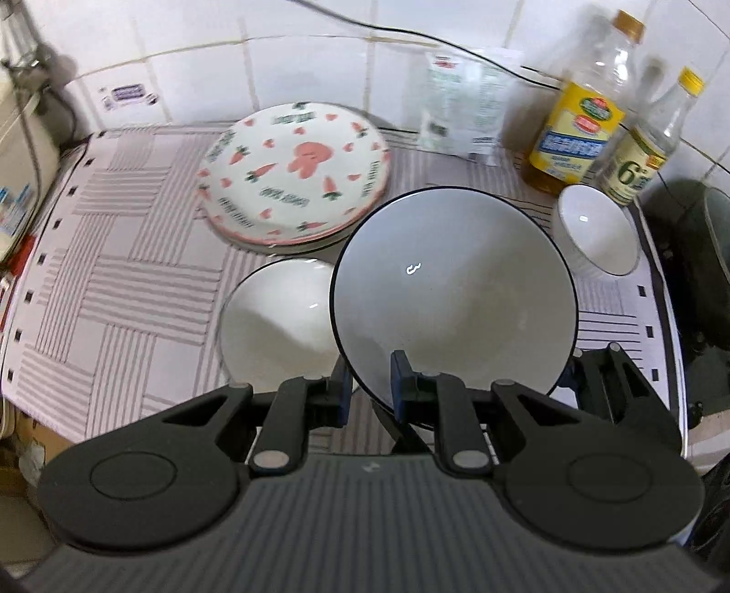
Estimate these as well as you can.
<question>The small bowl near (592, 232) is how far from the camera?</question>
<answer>34.7 cm.</answer>
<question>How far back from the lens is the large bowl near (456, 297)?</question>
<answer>18.3 cm.</answer>
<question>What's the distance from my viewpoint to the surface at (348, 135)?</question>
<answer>36.2 cm.</answer>
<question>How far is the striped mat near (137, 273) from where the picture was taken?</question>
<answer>31.1 cm.</answer>
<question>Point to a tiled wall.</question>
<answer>(274, 55)</answer>
